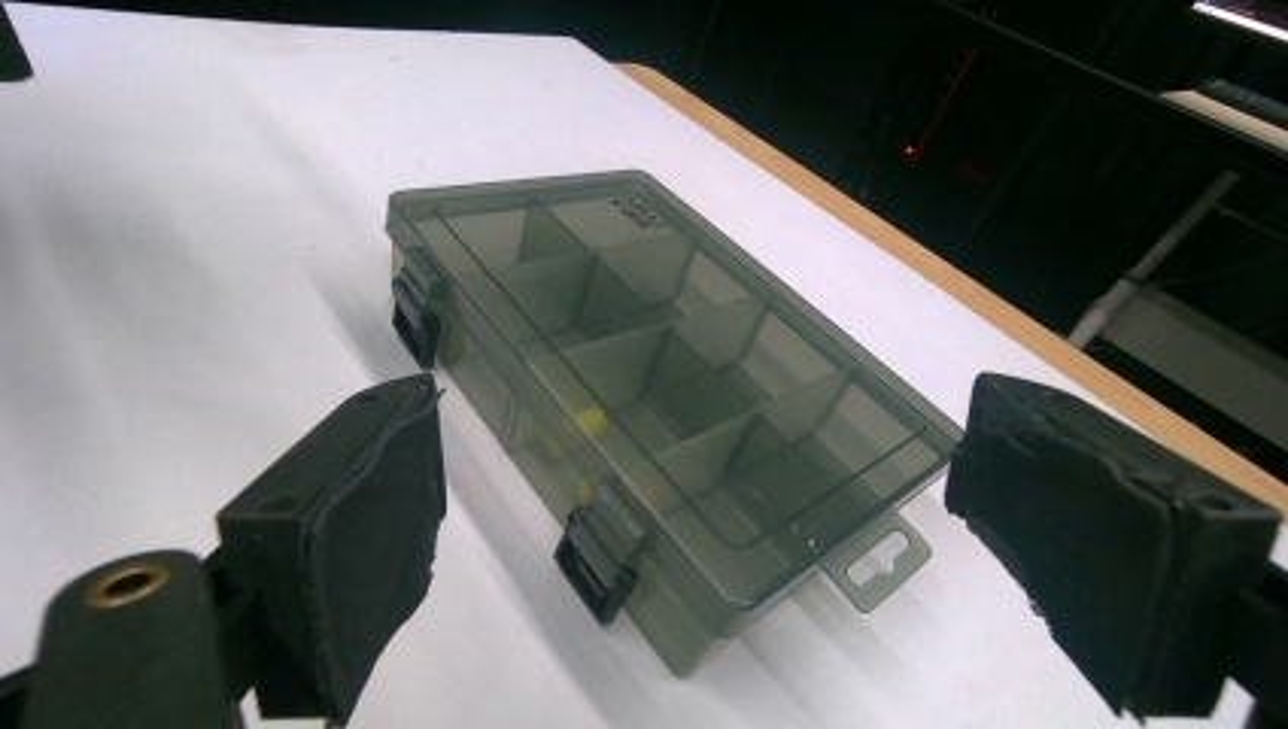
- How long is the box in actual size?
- Roughly 21.5 centimeters.
